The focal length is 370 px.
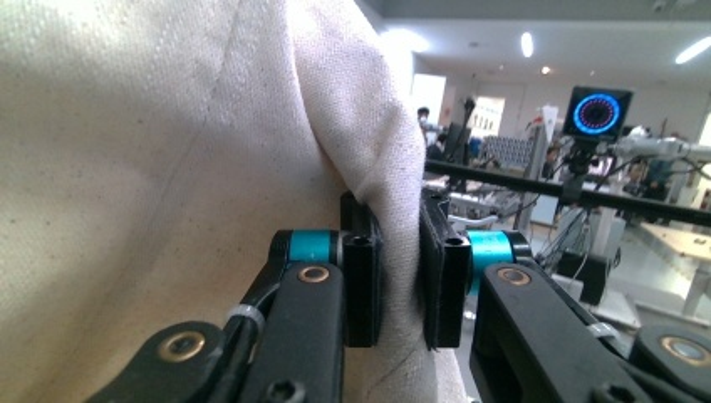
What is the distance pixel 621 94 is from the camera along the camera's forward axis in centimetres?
85.9

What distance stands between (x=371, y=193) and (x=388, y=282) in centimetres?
2.3

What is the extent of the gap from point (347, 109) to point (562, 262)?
3.349 metres

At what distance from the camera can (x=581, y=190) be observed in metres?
1.001

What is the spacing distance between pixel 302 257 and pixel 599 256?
132.49 inches

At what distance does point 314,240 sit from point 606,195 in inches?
44.46

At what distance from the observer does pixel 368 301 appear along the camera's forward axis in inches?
3.33

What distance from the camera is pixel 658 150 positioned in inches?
91.81

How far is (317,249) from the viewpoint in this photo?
3.32 inches

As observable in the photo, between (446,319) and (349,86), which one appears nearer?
(446,319)

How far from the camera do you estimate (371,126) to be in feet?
0.337

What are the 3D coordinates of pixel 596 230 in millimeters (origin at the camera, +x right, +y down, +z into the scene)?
(1952, 238, 2936)

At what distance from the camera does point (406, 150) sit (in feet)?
0.317

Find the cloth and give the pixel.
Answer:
(168, 168)

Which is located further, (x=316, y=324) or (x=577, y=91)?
(x=577, y=91)

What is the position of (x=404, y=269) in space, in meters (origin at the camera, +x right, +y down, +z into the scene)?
(0.012, 0.017, 0.090)

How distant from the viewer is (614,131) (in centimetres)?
88.8

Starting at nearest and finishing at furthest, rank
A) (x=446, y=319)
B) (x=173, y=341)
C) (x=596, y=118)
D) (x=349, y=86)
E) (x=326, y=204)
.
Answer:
(x=173, y=341) → (x=446, y=319) → (x=349, y=86) → (x=326, y=204) → (x=596, y=118)
